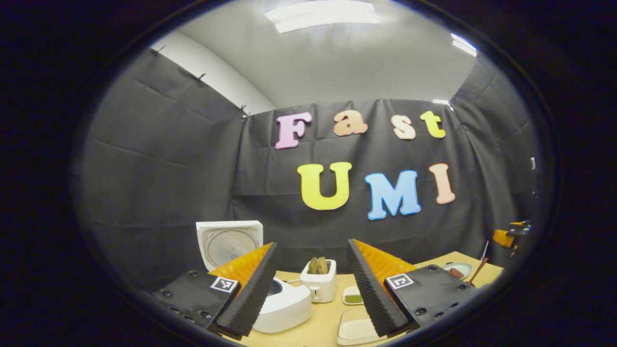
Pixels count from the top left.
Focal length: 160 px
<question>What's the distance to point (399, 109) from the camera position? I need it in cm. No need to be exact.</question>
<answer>100 cm.</answer>
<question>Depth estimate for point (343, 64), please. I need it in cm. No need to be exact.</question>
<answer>183 cm.</answer>
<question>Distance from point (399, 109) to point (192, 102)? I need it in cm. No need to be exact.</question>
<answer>160 cm.</answer>
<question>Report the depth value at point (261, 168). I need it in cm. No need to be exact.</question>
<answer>110 cm.</answer>
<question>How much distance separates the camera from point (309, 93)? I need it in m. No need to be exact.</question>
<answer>2.64 m.</answer>
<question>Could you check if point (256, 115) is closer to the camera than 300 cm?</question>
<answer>Yes.</answer>
